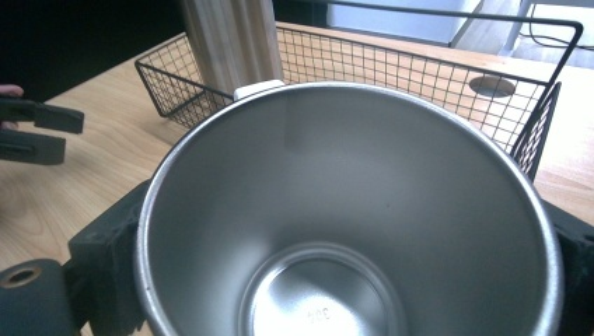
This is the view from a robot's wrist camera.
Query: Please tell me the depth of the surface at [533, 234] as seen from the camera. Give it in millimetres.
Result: About 62mm.
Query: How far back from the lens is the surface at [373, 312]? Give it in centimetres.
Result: I'd estimate 10.1cm.
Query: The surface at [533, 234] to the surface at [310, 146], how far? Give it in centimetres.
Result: That's roughly 6.0cm.
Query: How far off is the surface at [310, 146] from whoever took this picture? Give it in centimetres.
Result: It's about 9.7cm away.
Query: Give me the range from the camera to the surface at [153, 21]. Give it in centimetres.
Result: 89.4cm, roughly.
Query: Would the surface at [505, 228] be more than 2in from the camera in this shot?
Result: Yes.
